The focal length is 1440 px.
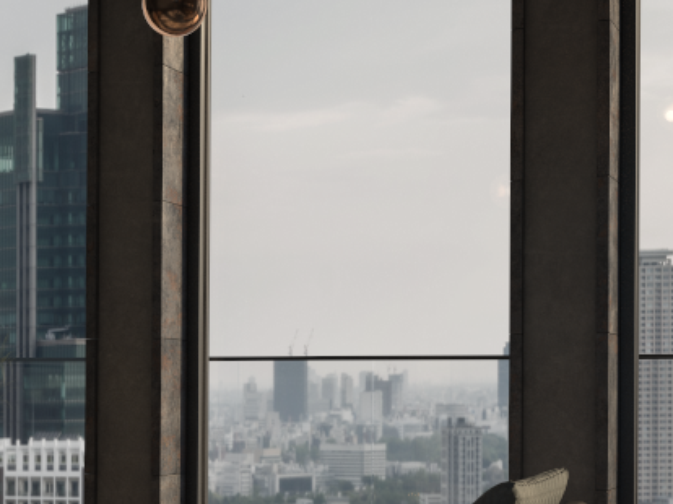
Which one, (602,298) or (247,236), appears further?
(247,236)

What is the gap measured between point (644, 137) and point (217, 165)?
6.15 ft

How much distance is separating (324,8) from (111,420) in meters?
2.04

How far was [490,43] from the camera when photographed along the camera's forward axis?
6158 mm

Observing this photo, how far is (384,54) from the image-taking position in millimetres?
6312

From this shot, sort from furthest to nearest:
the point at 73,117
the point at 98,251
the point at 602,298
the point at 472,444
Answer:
the point at 73,117 > the point at 98,251 > the point at 472,444 > the point at 602,298

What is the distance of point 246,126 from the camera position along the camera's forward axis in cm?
651

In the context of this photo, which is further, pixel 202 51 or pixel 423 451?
pixel 202 51

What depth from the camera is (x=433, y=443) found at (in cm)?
607

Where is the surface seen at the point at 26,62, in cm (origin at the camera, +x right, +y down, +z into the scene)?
(-149, -91, 694)

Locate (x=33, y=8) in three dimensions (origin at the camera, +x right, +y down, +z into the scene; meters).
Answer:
(-1.46, -1.17, 6.95)

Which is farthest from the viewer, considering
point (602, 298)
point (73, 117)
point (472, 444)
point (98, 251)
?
point (73, 117)

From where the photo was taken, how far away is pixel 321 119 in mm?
6384

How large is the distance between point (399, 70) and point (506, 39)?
470 mm

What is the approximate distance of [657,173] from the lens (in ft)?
19.3

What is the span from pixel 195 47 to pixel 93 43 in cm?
46

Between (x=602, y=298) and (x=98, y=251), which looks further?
(x=98, y=251)

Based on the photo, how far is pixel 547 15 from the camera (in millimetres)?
5810

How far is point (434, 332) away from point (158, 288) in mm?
1213

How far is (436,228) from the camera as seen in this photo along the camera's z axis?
616 centimetres

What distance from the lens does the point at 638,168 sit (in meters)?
5.90

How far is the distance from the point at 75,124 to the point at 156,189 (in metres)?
0.76

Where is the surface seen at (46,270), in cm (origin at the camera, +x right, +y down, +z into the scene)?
(-139, 9, 680)
